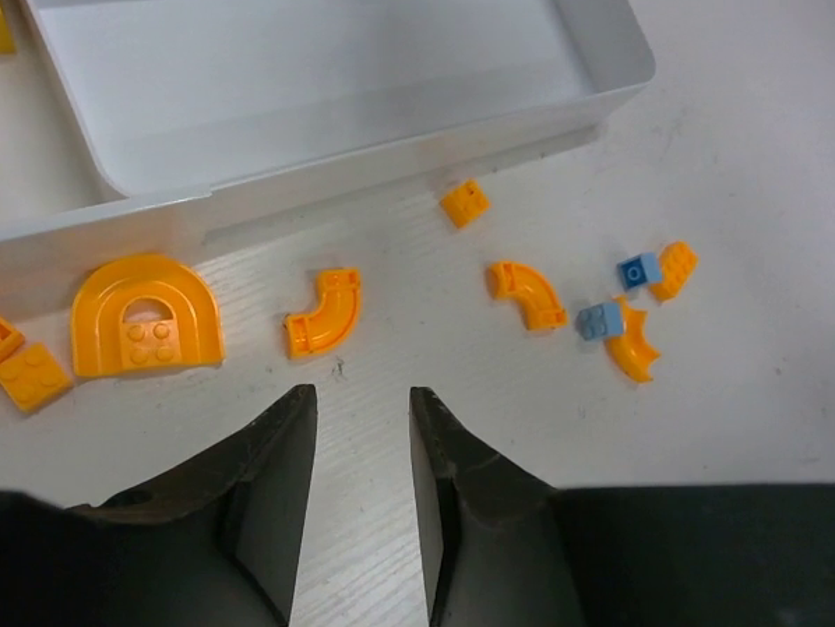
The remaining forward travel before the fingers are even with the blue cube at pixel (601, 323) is 8.6 centimetres.
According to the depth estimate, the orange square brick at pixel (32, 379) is 17.1 centimetres from the camera.
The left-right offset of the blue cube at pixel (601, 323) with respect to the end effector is 10.6 centimetres right.
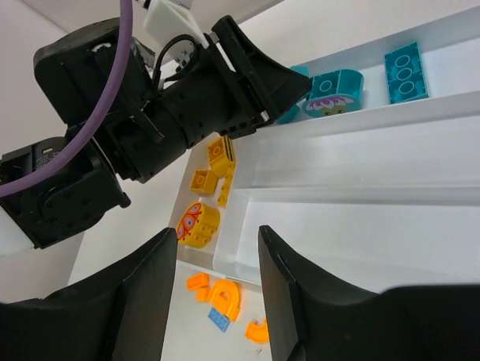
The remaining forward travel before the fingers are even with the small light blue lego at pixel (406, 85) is 18.2 centimetres.
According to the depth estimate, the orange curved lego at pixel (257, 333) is 32.8 centimetres from the camera.
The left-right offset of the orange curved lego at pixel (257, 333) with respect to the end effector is 3.6 centimetres right.
